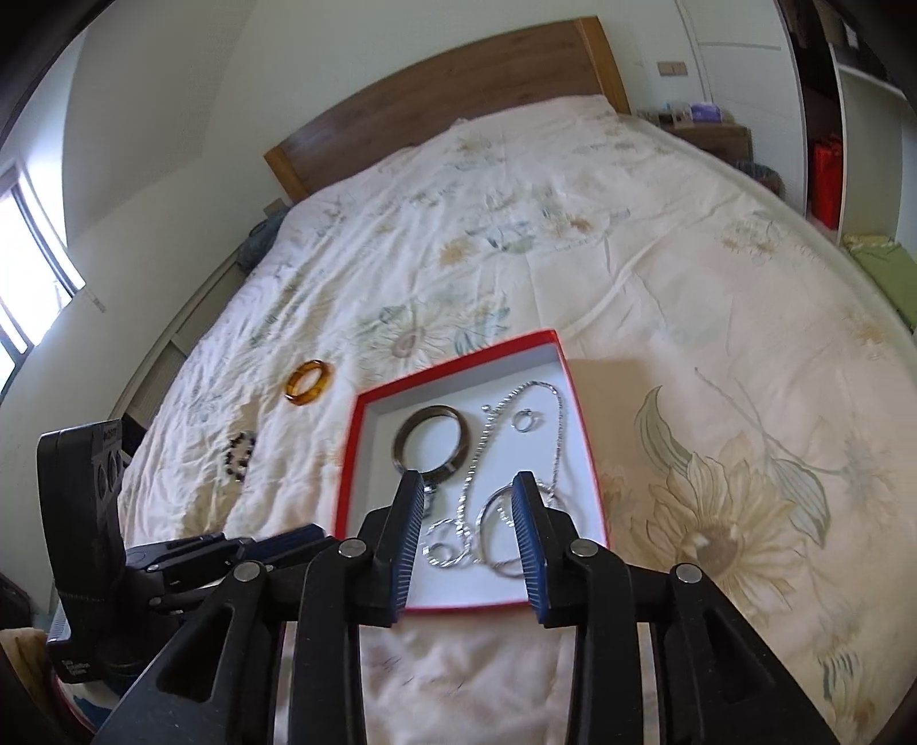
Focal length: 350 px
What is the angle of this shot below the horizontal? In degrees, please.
42°
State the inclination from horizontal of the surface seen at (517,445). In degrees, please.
2°
